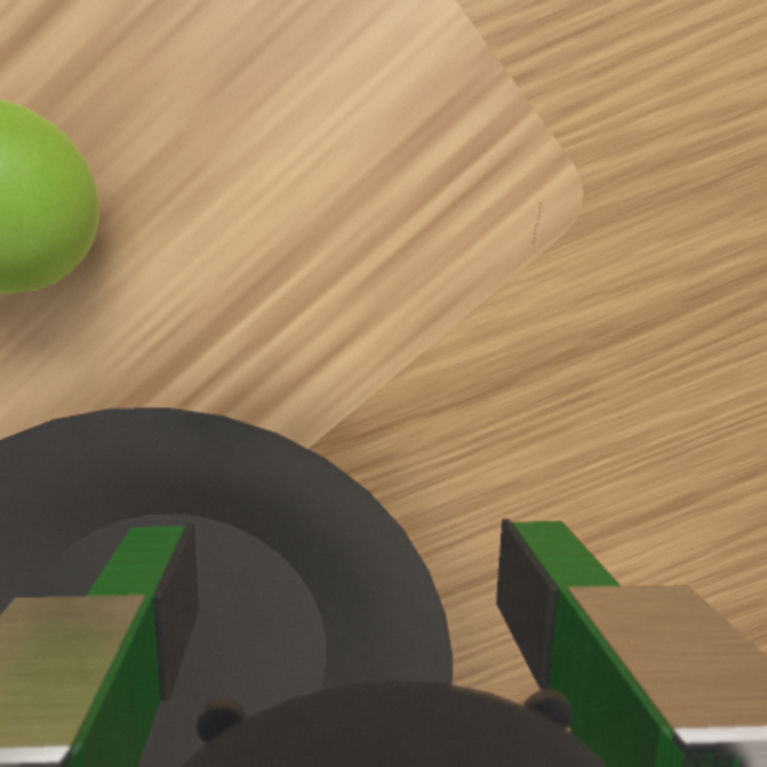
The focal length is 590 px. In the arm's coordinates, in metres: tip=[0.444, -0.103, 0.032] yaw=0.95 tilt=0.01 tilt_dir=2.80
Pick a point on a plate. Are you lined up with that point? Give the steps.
Plate: pixel (262, 564)
Going straight down, the gripper lands at: (343, 506)
Error right in the image ≈ -0.023 m
Error up in the image ≈ -0.023 m
Image right, in the arm's axes = (cos(yaw), sin(yaw)) = (cos(0.95), sin(0.95)) = (0.582, 0.813)
Image up, in the arm's axes = (-sin(yaw), cos(yaw)) = (-0.813, 0.582)
Move = error right · image right + error up · image up = -0.023 · (0.582, 0.813) + (-0.023) · (-0.813, 0.582) = (0.005, -0.032) m
New position = tip + move = (0.444, -0.103) + (0.005, -0.032) = (0.449, -0.135) m
Distance to move = √(0.005² + (-0.032)²) = 0.032 m
Lined up (within 0.02 m)? 0.032 ≥ 0.02, so no
